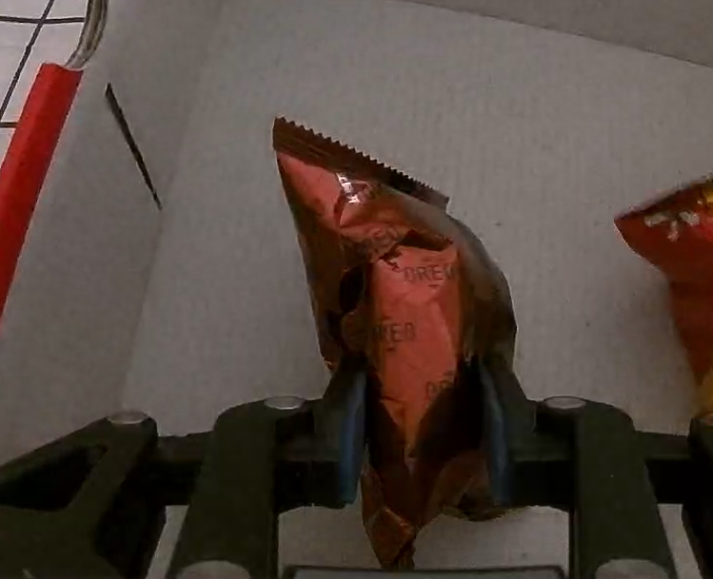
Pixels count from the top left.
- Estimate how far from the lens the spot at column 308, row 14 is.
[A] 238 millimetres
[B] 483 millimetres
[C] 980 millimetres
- A
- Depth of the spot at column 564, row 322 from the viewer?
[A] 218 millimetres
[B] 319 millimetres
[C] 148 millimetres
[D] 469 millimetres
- A
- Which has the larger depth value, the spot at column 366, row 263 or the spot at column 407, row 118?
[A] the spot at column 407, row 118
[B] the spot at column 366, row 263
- A
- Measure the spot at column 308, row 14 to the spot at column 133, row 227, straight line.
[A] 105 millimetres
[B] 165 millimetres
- A
